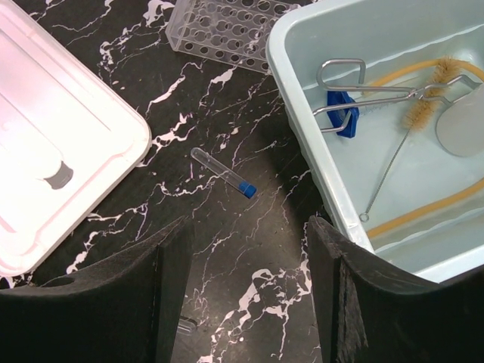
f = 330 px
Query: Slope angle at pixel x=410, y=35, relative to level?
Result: 87 degrees.
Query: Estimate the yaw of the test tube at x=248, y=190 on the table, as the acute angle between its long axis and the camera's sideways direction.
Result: 37 degrees.
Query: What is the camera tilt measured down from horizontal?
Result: 79 degrees.
